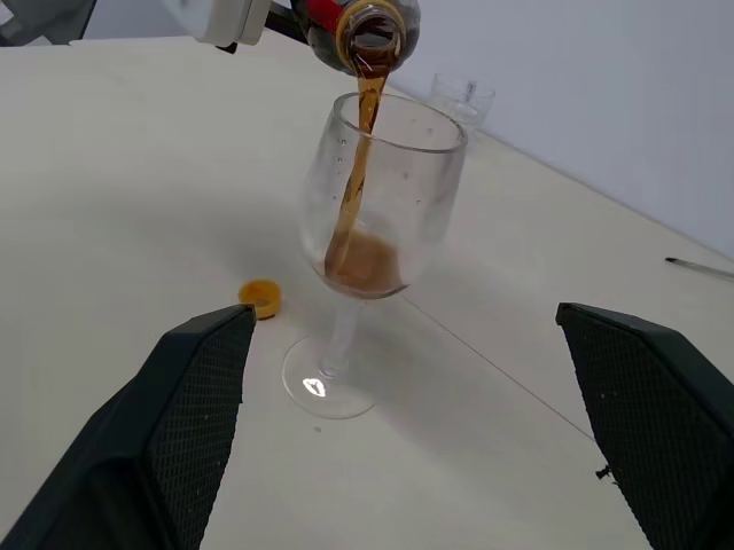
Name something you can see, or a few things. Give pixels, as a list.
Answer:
- drink (365, 262)
- short clear tumbler (463, 99)
- wine glass (368, 229)

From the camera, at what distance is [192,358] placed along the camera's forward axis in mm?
69

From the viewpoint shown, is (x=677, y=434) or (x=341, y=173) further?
(x=341, y=173)

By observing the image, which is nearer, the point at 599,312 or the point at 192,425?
the point at 192,425

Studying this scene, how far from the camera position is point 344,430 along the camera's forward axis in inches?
10.44

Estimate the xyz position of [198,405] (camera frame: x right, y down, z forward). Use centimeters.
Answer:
(-2.7, 2.0, 7.1)

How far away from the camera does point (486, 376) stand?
0.321 meters

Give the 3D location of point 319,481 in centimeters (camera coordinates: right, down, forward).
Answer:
(-2.5, 10.9, 23.8)

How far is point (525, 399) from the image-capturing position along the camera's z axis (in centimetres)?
31.0

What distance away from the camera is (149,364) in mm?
68

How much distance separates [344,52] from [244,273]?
20.0 centimetres

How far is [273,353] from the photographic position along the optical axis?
0.297 meters

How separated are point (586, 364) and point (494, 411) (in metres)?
0.222

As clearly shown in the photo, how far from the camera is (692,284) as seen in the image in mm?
492

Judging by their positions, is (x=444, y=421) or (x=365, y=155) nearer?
(x=365, y=155)

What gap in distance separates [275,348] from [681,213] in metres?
0.522

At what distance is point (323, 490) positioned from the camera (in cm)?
23.5

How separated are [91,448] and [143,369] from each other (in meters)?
0.014
